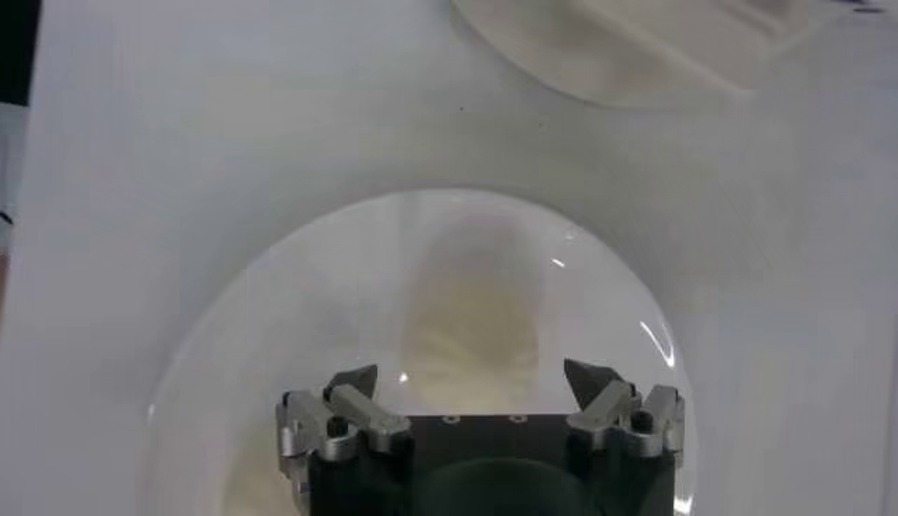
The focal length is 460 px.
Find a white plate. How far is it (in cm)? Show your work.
Location: (416, 253)
Opposite edges: (154, 404), (630, 272)
Span in the image = √((630 − 154)² + (404 − 272)²) = 494 px
True span ≈ 26.8 cm
Depth = focal length × true span ÷ span in the image = 460 × 26.8 ÷ 494 = 25.0 cm
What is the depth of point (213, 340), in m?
0.24
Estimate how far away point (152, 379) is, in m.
0.24
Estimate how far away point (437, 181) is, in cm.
27.8
